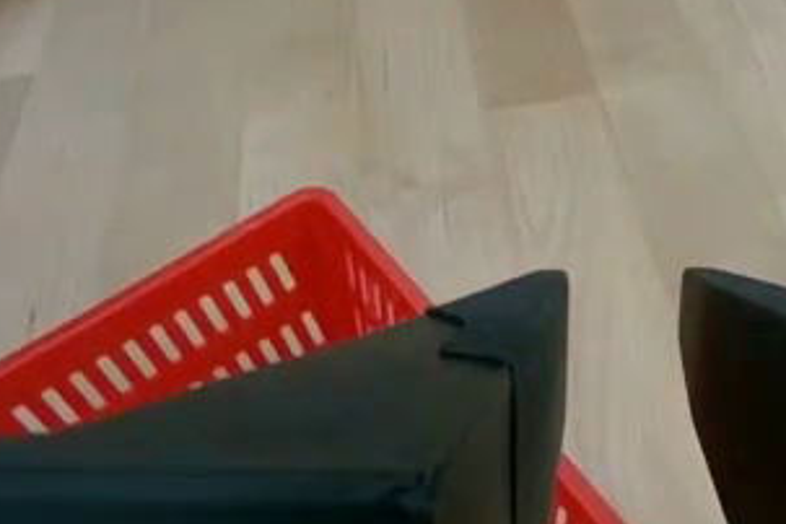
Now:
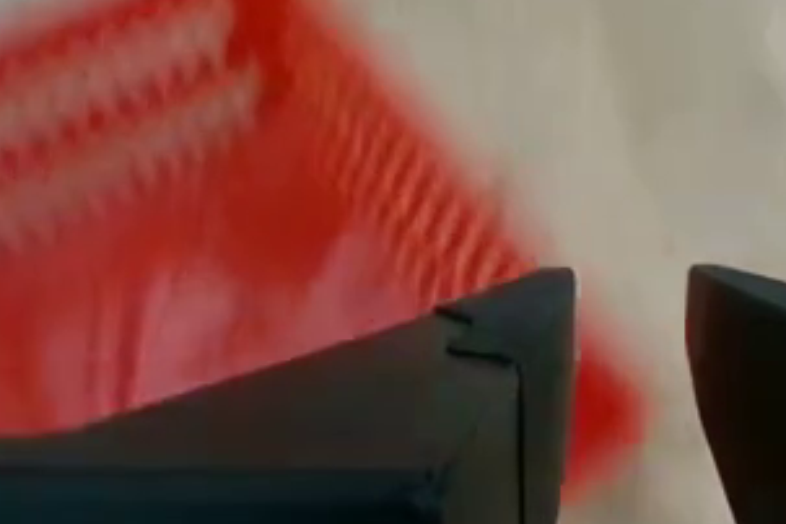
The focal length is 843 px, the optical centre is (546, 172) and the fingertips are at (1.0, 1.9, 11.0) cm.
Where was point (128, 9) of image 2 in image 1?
[213, 264]
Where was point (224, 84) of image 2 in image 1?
[296, 317]
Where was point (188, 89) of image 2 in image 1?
[268, 324]
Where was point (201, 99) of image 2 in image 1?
[277, 334]
